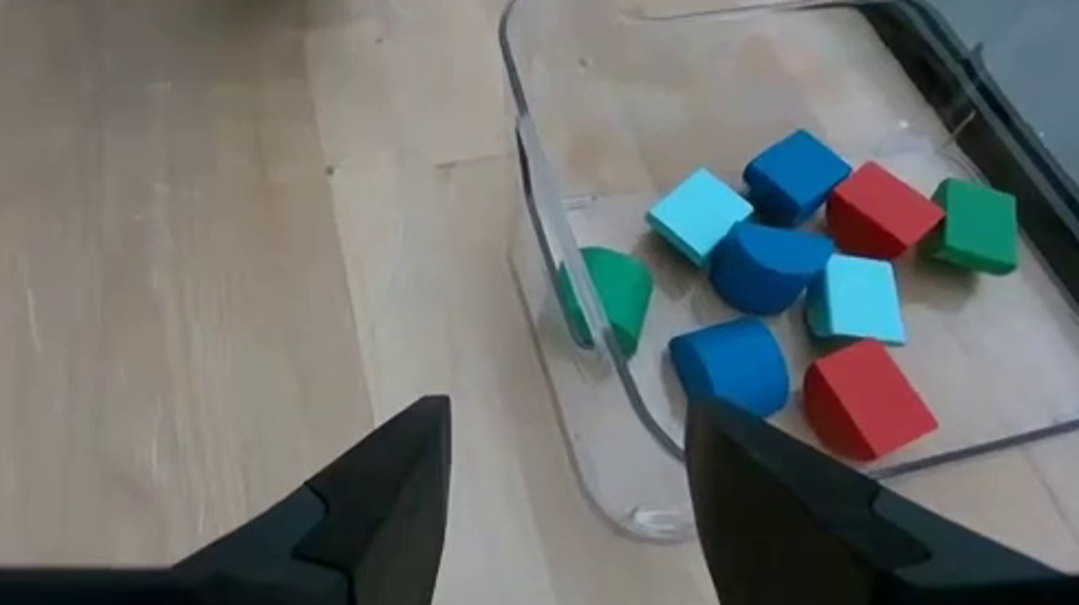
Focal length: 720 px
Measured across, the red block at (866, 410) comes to 35 mm.
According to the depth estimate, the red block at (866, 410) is 247 mm from the camera.
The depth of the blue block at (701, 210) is 290 mm.
